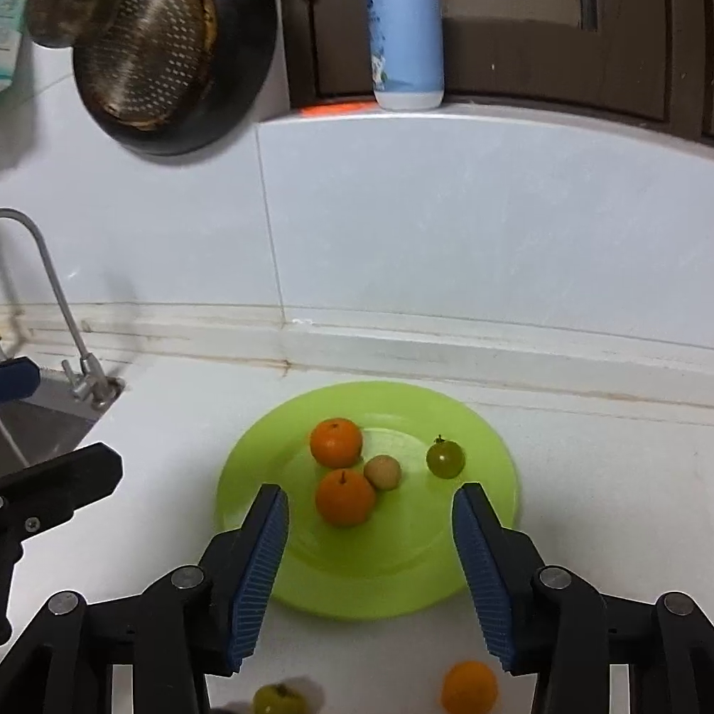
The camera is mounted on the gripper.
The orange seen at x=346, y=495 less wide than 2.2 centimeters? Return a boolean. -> False
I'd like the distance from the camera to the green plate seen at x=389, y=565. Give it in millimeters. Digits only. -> 268
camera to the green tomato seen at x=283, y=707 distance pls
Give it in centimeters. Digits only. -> 17.9
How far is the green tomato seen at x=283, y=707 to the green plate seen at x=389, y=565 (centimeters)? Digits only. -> 11.8
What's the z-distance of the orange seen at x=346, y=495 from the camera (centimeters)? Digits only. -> 28.2
